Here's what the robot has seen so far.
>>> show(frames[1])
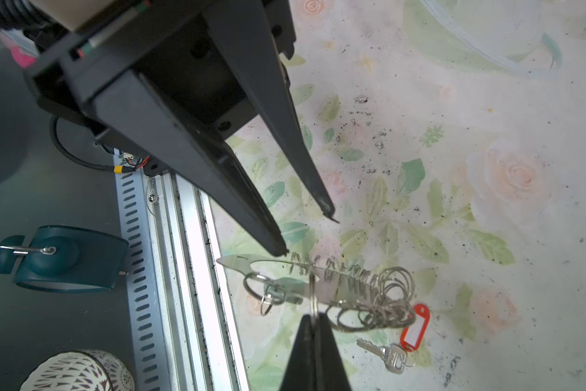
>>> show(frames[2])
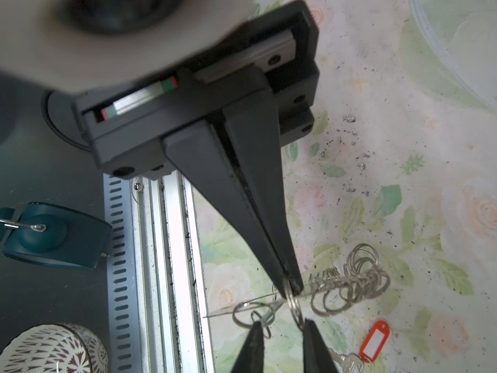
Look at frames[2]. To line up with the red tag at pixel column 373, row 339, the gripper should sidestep right.
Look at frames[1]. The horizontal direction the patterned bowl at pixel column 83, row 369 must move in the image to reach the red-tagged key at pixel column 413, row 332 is right.
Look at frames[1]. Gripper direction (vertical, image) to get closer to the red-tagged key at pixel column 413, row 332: down.
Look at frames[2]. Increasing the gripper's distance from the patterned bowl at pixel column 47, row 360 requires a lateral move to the right.
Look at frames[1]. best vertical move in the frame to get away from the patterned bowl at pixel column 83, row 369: up
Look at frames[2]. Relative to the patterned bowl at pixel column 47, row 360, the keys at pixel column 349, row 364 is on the right in the image.
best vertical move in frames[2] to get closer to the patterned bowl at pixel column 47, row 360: down
